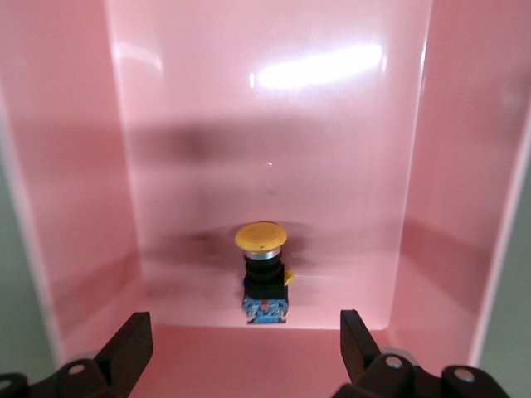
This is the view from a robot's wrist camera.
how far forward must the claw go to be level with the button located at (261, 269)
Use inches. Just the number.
2.9
